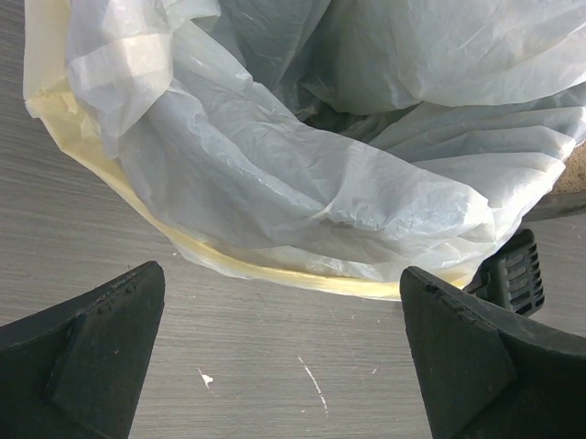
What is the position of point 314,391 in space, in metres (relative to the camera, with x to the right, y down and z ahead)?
(0.023, 0.186, 0.425)

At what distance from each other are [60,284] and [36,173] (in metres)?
0.097

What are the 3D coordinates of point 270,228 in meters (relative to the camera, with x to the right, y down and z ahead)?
(-0.008, 0.003, 0.132)

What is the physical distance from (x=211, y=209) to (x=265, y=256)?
56mm

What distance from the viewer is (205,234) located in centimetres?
15.8

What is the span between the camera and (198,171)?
123 mm

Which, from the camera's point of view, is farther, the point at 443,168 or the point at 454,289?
the point at 443,168

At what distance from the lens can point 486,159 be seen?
179mm

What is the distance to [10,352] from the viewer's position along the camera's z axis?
66mm

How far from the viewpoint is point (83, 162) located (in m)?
0.186

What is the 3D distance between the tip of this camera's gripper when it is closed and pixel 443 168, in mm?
96

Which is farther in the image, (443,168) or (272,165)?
(443,168)

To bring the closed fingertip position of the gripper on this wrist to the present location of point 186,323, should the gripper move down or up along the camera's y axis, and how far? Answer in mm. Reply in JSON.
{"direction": "down", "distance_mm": 80}

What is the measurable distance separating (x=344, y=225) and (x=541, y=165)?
0.308 feet

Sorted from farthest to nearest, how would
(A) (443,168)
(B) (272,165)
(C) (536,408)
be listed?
(A) (443,168), (B) (272,165), (C) (536,408)

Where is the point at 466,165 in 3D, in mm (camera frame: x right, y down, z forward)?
(79, -25, 182)

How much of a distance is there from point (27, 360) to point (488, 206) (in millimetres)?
152

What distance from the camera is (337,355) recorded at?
1.421ft

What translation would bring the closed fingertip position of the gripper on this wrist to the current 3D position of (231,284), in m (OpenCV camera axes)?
(-0.056, 0.045, 0.238)

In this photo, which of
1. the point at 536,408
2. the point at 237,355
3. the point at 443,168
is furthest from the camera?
the point at 237,355

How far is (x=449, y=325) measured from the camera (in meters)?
0.102

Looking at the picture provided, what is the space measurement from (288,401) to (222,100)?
1.171 feet

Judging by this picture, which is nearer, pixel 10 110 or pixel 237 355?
pixel 10 110

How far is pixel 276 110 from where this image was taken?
7.65 inches

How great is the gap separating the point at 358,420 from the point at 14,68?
1.580 feet

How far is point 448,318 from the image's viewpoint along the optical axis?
10.3 centimetres

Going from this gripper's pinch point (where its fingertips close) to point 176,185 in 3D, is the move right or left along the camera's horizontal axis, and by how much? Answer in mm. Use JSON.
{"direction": "left", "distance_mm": 37}
